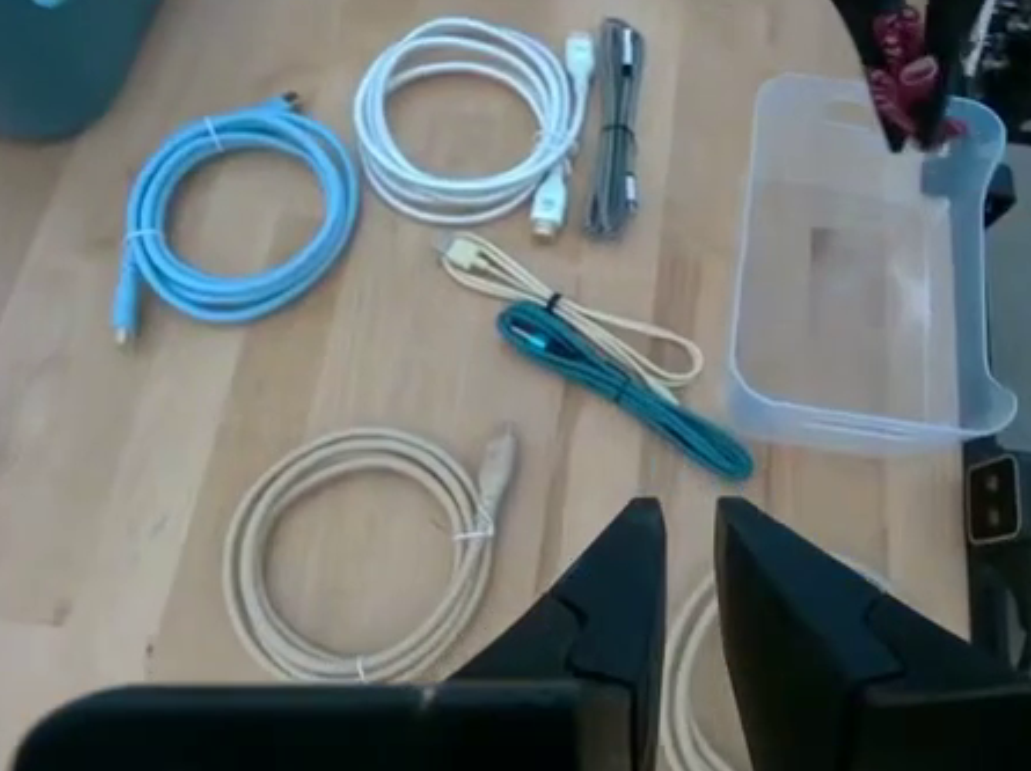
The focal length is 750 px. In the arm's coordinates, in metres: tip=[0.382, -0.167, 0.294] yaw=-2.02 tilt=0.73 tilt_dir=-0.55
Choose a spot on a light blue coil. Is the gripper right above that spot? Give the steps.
Light blue coil: at (235, 207)
Going straight down, the gripper lands at: (584, 643)
Gap right in the image ≈ -0.220 m
Gap up in the image ≈ 0.255 m
Image right, in the arm's axes = (cos(yaw), sin(yaw)) = (cos(-2.02), sin(-2.02)) = (-0.434, -0.901)
Image up, in the arm's axes = (-sin(yaw), cos(yaw)) = (0.901, -0.434)
Move = gap right · image right + gap up · image up = -0.220 · (-0.434, -0.901) + 0.255 · (0.901, -0.434) = (0.325, 0.088) m
New position = tip + move = (0.382, -0.167) + (0.325, 0.088) = (0.707, -0.079) m
Distance to move = √(0.325² + 0.088²) = 0.337 m
Lined up (within 0.02 m)? 0.337 ≥ 0.02, so no
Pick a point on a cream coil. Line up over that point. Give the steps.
Cream coil: at (362, 547)
Going straight down, the gripper lands at: (584, 643)
Gap right in the image ≈ -0.117 m
Gap up in the image ≈ 0.048 m
Image right, in the arm's axes = (cos(yaw), sin(yaw)) = (cos(-2.02), sin(-2.02)) = (-0.434, -0.901)
Image up, in the arm's axes = (-sin(yaw), cos(yaw)) = (0.901, -0.434)
Move = gap right · image right + gap up · image up = -0.117 · (-0.434, -0.901) + 0.048 · (0.901, -0.434) = (0.094, 0.085) m
New position = tip + move = (0.382, -0.167) + (0.094, 0.085) = (0.476, -0.082) m
Distance to move = √(0.094² + 0.085²) = 0.127 m
Lined up before moving (within 0.02 m)? 0.127 ≥ 0.02, so no
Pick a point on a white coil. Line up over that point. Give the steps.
White coil: at (476, 119)
Going straight down, the gripper lands at: (584, 643)
Gap right in the image ≈ -0.077 m
Gap up in the image ≈ 0.325 m
Image right, in the arm's axes = (cos(yaw), sin(yaw)) = (cos(-2.02), sin(-2.02)) = (-0.434, -0.901)
Image up, in the arm's axes = (-sin(yaw), cos(yaw)) = (0.901, -0.434)
Move = gap right · image right + gap up · image up = -0.077 · (-0.434, -0.901) + 0.325 · (0.901, -0.434) = (0.326, -0.072) m
New position = tip + move = (0.382, -0.167) + (0.326, -0.072) = (0.708, -0.239) m
Distance to move = √(0.326² + (-0.072)²) = 0.334 m
Lined up before moving (within 0.02 m)? 0.334 ≥ 0.02, so no
